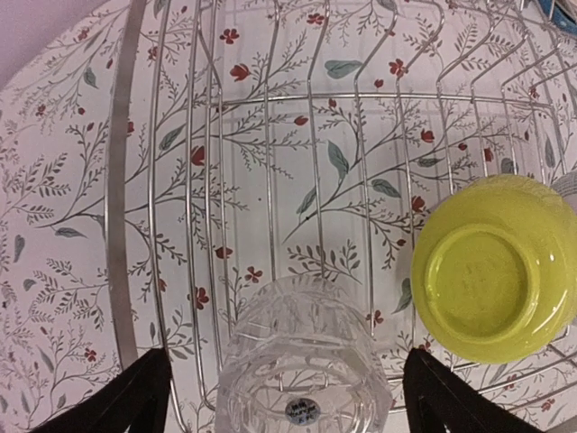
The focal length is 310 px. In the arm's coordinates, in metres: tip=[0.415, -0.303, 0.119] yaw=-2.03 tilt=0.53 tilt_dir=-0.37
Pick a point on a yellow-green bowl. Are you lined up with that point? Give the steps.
Yellow-green bowl: at (493, 268)
Going straight down, the gripper lands at: (286, 366)
Gap right in the picture ≈ 0.094 m
Gap up in the picture ≈ 0.027 m
Picture right, in the arm's axes = (cos(yaw), sin(yaw)) = (cos(-2.03), sin(-2.03)) = (-0.443, -0.896)
Picture up, in the arm's axes = (-sin(yaw), cos(yaw)) = (0.896, -0.443)
Move = gap right · picture right + gap up · picture up = 0.094 · (-0.443, -0.896) + 0.027 · (0.896, -0.443) = (-0.017, -0.096) m
Goal = tip + move = (0.415, -0.303) + (-0.017, -0.096) = (0.398, -0.399) m
Distance to move = √((-0.017)² + (-0.096)²) = 0.097 m
Lined up (within 0.02 m)? 0.097 ≥ 0.02, so no
